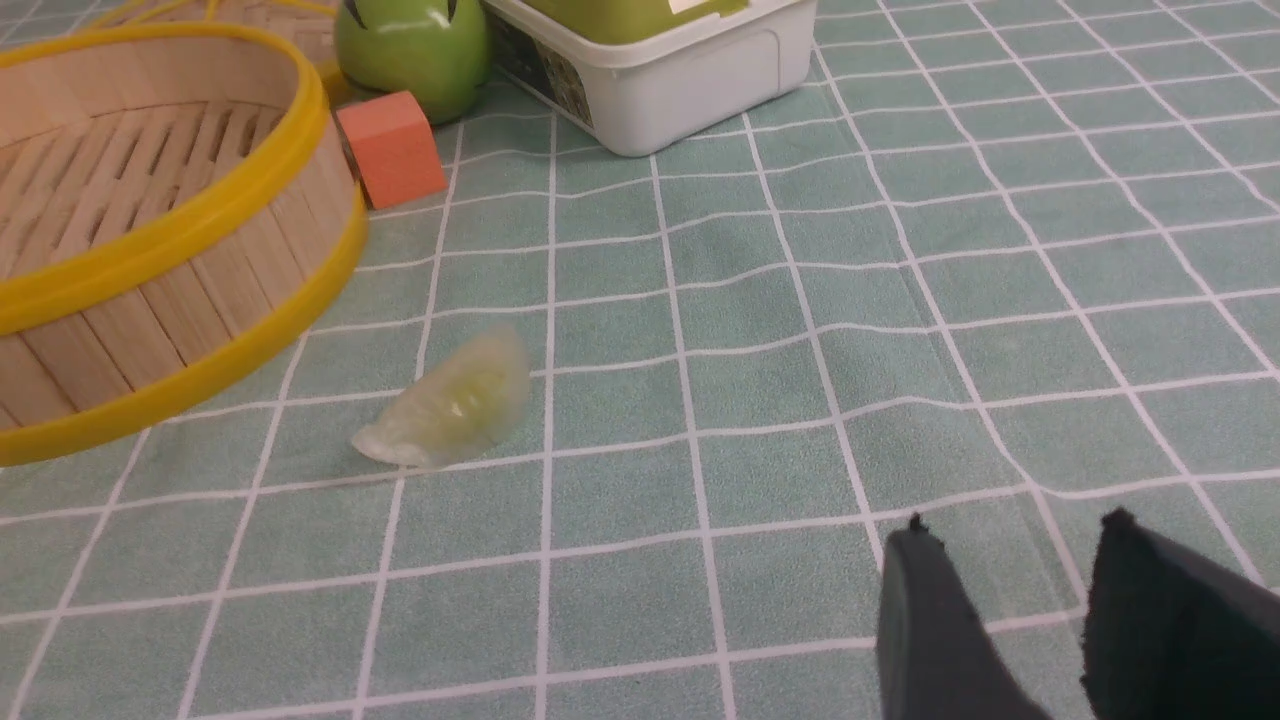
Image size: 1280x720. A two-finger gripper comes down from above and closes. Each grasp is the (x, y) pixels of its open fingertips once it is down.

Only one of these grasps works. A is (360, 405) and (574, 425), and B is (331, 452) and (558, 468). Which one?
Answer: A

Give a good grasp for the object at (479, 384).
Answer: [[319, 441], [585, 404]]

